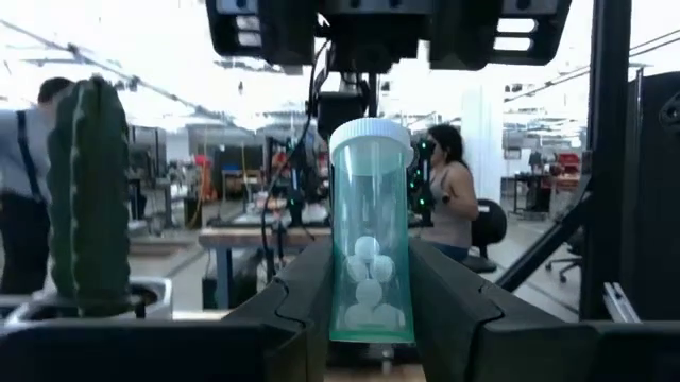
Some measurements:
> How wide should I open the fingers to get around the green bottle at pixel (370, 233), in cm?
2.2
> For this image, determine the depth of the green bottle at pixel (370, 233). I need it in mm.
99
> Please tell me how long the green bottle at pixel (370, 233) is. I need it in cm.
6.5
